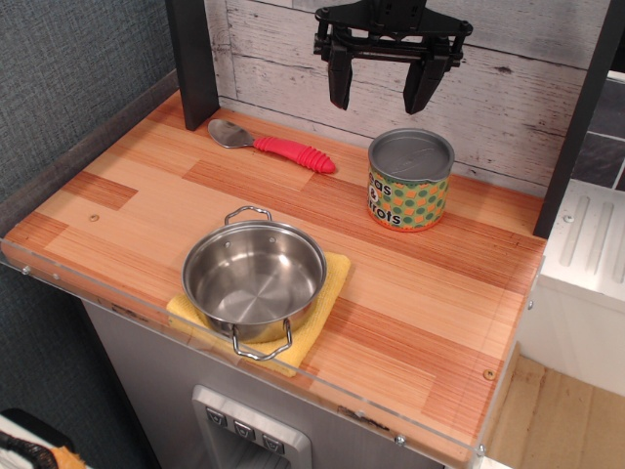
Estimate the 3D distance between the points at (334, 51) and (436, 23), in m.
0.07
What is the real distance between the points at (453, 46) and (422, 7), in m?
0.04
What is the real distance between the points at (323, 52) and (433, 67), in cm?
7.4
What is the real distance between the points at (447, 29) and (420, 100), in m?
0.05
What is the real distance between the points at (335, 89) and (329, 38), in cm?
3.4
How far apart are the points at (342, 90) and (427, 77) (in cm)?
5.8
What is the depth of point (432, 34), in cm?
38.2
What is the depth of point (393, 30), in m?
0.38
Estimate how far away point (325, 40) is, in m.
0.39
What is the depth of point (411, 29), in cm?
37.7
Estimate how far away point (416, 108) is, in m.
0.43
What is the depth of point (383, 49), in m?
0.40
